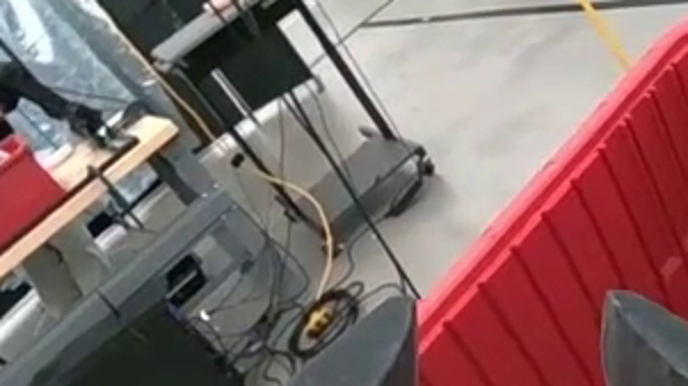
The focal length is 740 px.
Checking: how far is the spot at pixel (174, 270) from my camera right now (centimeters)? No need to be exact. About 273 cm.
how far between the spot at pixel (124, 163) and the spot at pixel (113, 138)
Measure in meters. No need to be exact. About 0.28 m.
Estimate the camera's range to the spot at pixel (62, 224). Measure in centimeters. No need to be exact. About 238 cm.
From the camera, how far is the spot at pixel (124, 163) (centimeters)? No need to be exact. About 244 cm.
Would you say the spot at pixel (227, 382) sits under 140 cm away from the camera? No.
